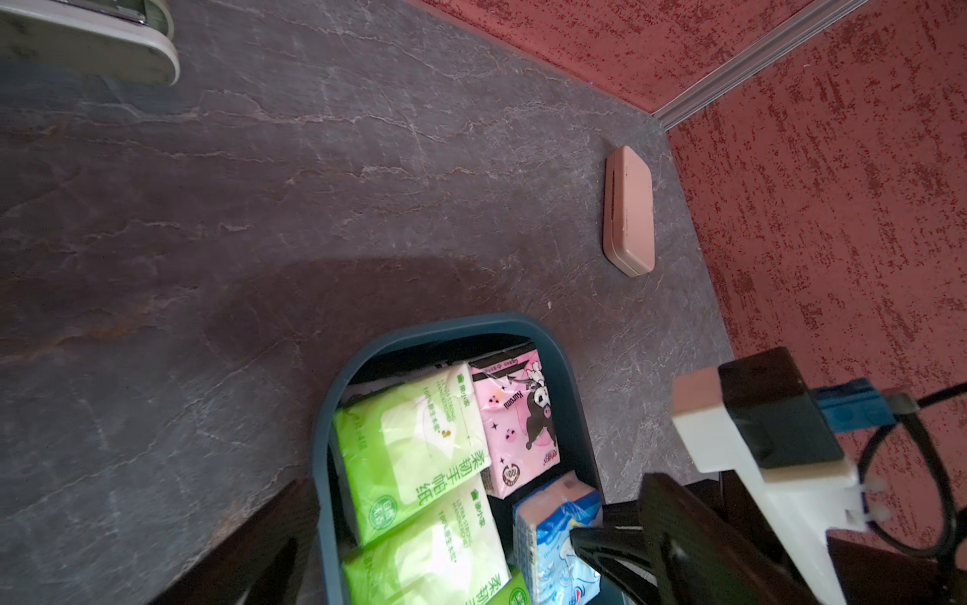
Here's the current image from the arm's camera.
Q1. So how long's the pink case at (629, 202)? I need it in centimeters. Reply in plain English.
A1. Based on the photo, the length of the pink case at (629, 202) is estimated at 16.6 cm.

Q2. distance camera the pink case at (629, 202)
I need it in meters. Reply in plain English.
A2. From where the picture was taken, the pink case at (629, 202) is about 0.423 m away.

